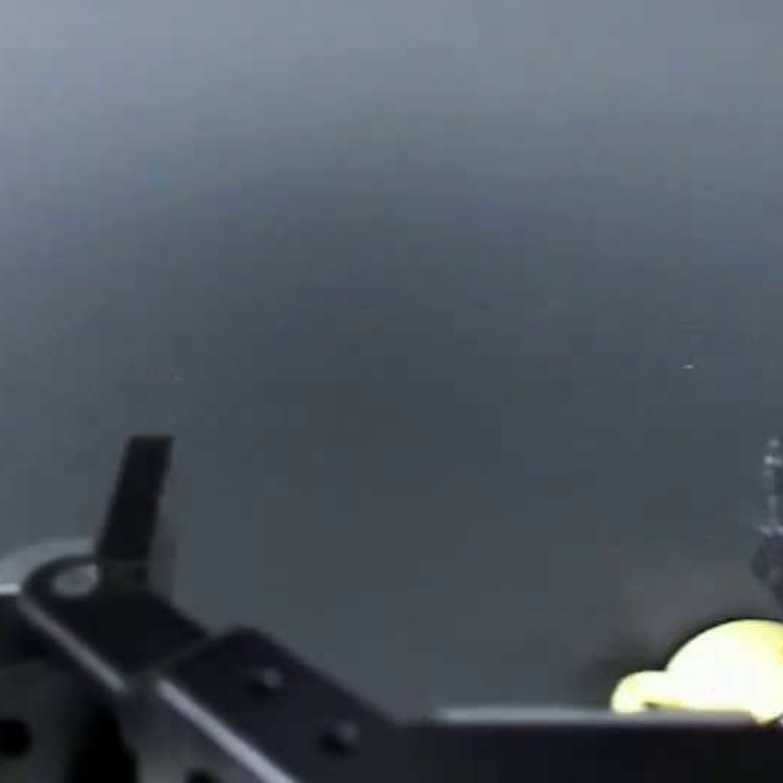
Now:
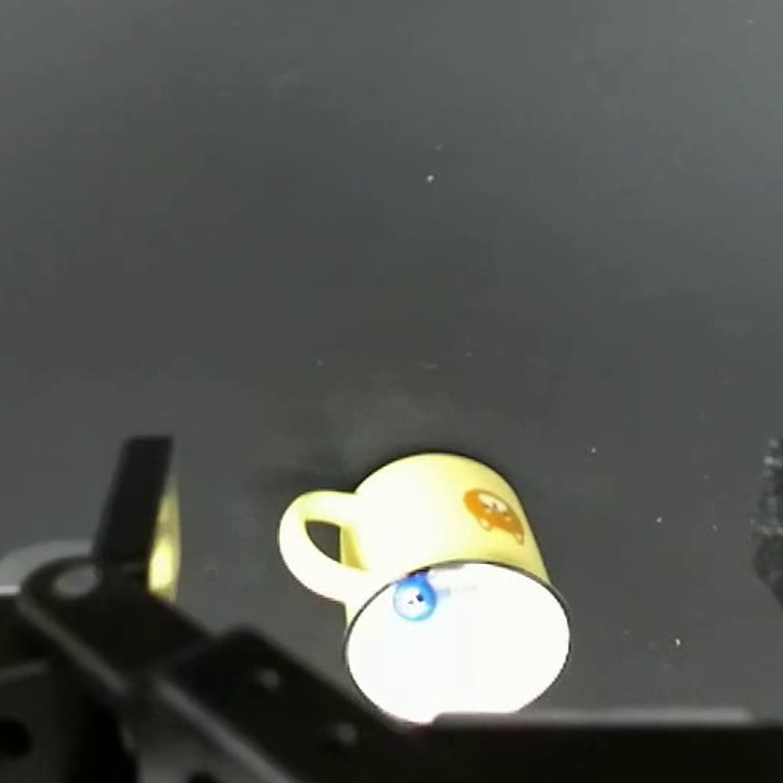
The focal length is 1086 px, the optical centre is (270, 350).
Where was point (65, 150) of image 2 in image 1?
[375, 397]
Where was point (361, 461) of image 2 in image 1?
[671, 638]
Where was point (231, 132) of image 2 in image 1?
[513, 358]
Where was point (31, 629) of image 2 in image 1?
on the gripper
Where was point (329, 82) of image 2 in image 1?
[589, 302]
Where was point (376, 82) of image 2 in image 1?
[629, 295]
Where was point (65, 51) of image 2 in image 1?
[369, 316]
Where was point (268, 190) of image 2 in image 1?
[551, 401]
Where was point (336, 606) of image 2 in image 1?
out of view
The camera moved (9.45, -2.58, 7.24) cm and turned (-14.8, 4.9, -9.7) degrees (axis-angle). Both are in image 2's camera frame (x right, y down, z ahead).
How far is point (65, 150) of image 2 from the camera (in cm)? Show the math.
Match in image 1: (375, 397)
Lens distortion: small
With the camera's turn undone = (375, 397) rotated by (14.8, -4.9, 9.7) degrees = (297, 124)
Disparity in x = 297 - 65 = 232 px
Pixels from centre = 297 - 270 = 27 px
Depth = (focal length * move right - pixels from centre * move ahead) / disparity = (1086 * 9.45 - 27 * 7.24) / 232 = (10262.7 - 195.48) / 232 = 10067.22 / 232 = 43.4 cm
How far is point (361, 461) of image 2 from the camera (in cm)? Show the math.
Match in image 1: (671, 638)
Lens distortion: small
With the camera's turn undone = (671, 638) rotated by (14.8, -4.9, 9.7) degrees = (528, 400)
Disparity in x = 528 - 361 = 167 px
Pixels from centre = 528 - 270 = 258 px
Depth = (focal length * move right - pixels from centre * move ahead) / disparity = (1086 * 9.45 - 258 * 7.24) / 167 = (10262.7 - 1867.92) / 167 = 8394.78 / 167 = 50.3 cm
